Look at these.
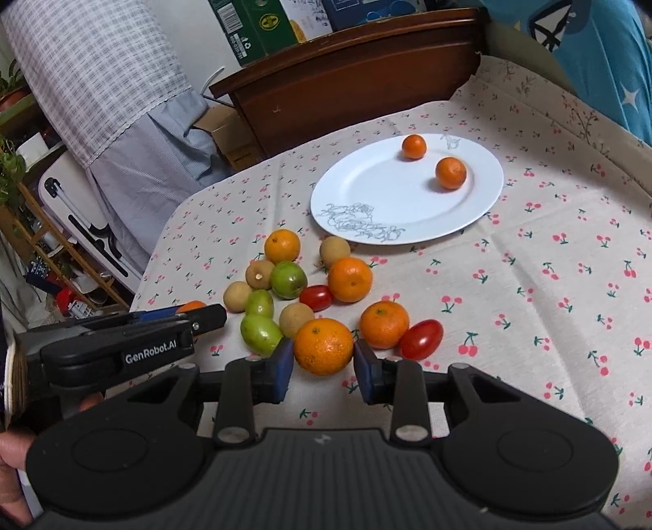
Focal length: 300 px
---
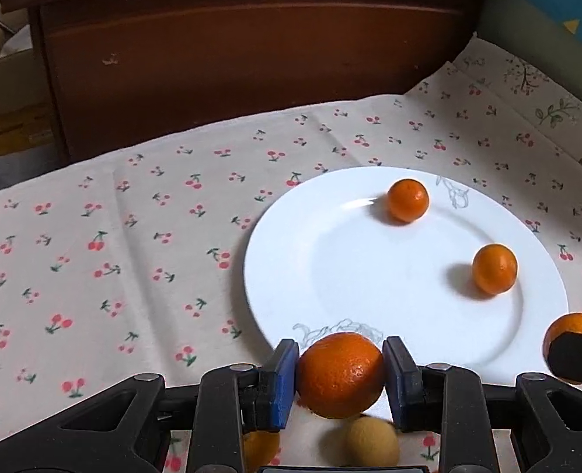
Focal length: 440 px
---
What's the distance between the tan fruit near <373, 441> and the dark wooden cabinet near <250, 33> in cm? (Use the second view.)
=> 34.8 cm
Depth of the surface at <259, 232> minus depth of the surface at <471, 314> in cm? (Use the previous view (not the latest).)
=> 15.8 cm
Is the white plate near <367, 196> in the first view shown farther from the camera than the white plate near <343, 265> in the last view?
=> Yes
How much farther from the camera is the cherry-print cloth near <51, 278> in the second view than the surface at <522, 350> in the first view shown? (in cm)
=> 10.4 cm
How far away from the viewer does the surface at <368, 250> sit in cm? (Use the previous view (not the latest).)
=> 26.2 cm
